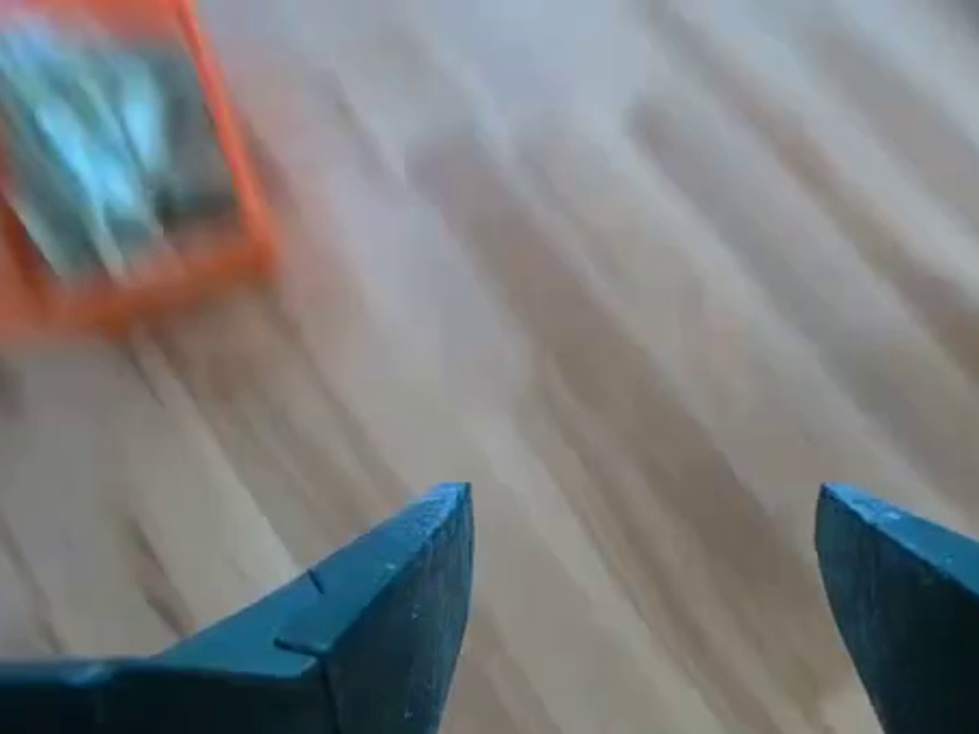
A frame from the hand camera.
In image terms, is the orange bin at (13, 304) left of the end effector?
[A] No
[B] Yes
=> B
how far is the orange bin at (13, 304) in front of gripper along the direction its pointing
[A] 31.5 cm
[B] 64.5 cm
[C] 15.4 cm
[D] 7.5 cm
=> C
